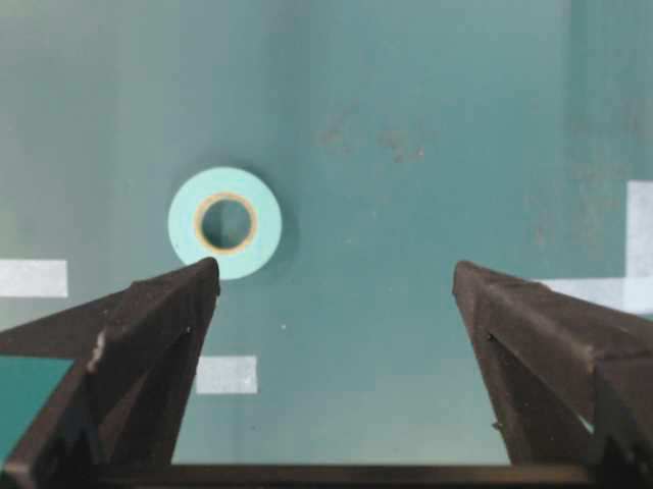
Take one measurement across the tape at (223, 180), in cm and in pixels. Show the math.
Physical span ≈ 5.5 cm
Edges: (172, 199), (278, 243)
Span in the image = sqrt((278 - 172)^2 + (243 - 199)^2) = 115 px
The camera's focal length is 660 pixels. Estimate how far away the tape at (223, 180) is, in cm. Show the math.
Depth = focal length * physical span / span in the image = 660 * 5.5 / 115 = 31.6 cm
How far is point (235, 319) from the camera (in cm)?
32.7
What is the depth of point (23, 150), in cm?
32.8
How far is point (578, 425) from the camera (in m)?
0.121
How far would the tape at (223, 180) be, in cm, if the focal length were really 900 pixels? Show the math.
Depth = focal length * physical span / span in the image = 900 * 5.5 / 115 = 43.0 cm
